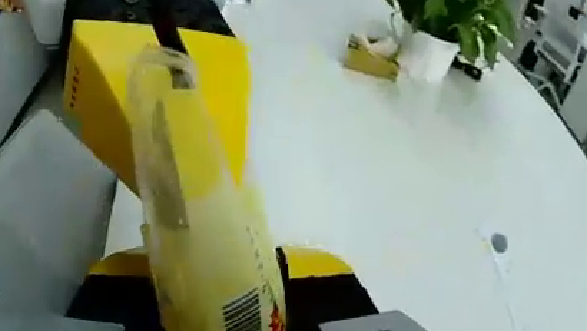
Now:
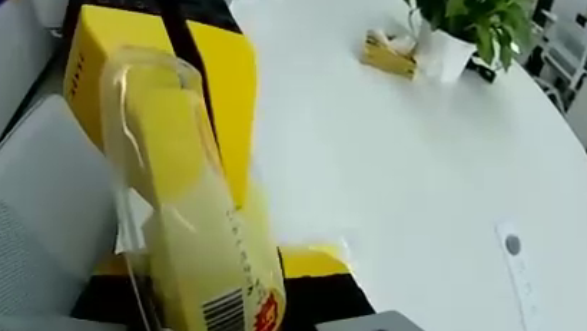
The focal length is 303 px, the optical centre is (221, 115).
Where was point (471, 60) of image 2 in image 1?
[457, 59]
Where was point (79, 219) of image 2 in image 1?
[70, 226]
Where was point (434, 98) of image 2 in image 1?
[420, 98]
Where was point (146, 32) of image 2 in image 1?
moved
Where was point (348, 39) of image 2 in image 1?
[332, 43]
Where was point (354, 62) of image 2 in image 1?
[337, 66]
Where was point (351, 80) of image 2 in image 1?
[334, 85]
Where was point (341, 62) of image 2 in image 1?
[325, 66]
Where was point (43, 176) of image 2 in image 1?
[35, 186]
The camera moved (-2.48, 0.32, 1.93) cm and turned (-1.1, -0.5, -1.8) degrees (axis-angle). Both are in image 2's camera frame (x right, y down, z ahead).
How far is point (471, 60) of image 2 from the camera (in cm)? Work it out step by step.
Match in image 1: (457, 59)
Lens distortion: too large to triangulate
Estimated depth ≈ 62.8 cm
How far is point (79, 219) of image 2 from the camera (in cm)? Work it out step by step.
Match in image 1: (70, 226)
Lens distortion: too large to triangulate
Estimated depth ≈ 34.6 cm
